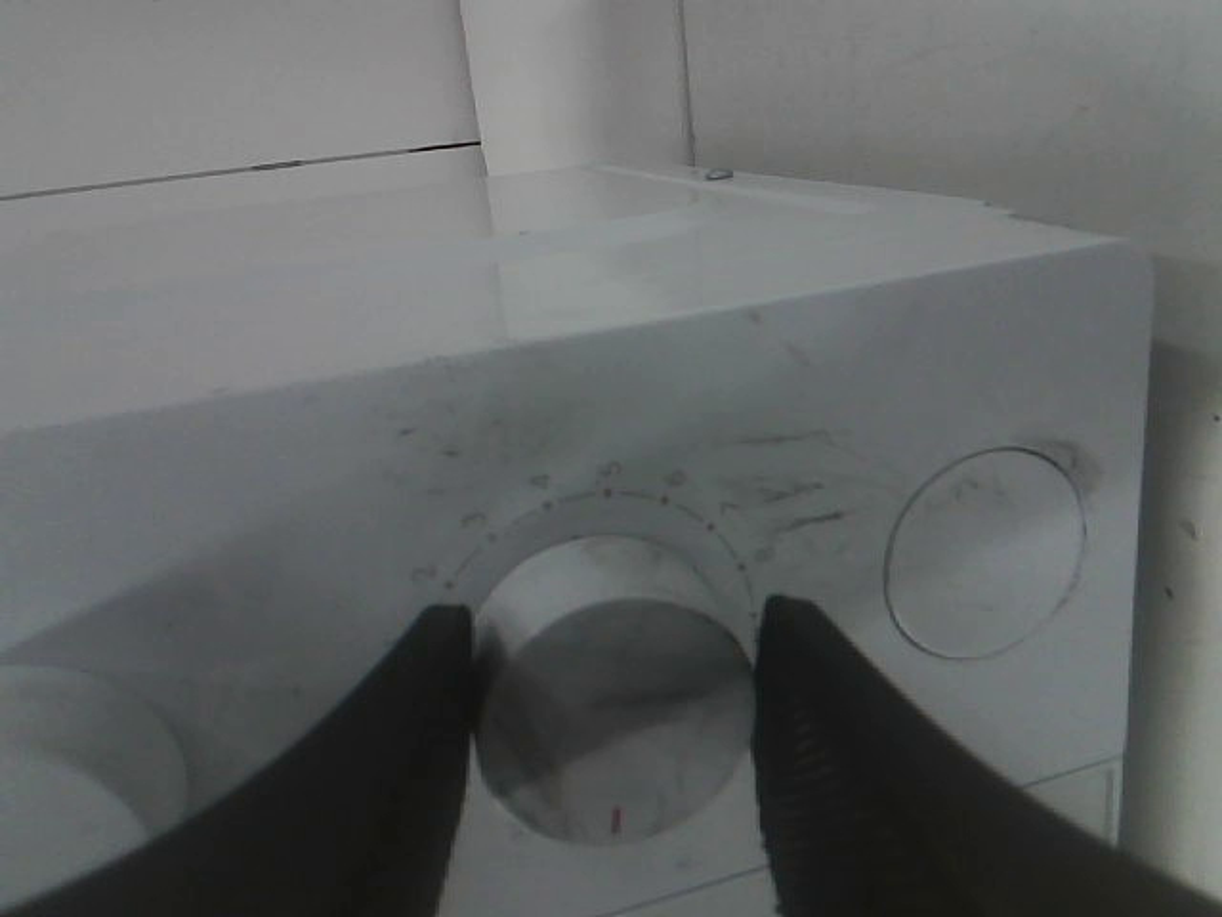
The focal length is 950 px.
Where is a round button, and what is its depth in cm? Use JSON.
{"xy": [988, 554], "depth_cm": 14.9}
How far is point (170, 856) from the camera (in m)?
0.066
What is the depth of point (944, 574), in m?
0.148
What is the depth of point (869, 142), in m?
0.250
